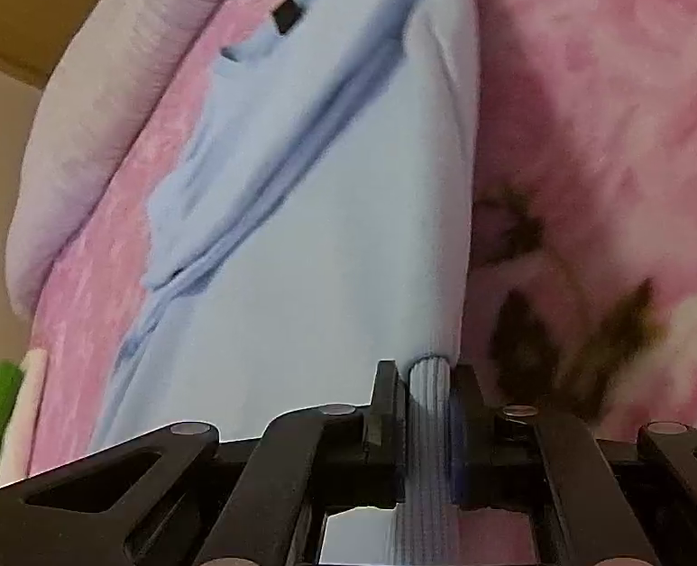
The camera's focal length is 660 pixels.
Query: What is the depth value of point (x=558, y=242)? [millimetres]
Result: 231 millimetres
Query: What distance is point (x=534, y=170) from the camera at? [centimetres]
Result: 25.3 centimetres
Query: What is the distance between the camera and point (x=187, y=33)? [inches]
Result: 34.7 inches
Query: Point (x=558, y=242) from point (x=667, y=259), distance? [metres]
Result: 0.048 metres
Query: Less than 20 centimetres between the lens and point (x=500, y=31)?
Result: no
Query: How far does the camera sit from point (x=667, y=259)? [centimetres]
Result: 18.9 centimetres
